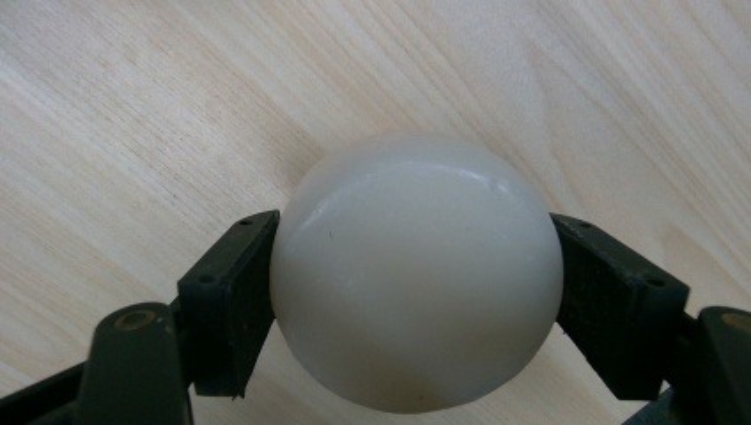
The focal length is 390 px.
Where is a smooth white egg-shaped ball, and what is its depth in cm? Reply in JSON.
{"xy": [418, 262], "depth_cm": 7.6}
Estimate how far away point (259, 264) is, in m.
0.08
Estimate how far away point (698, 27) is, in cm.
12.4
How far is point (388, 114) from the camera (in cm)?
12.8
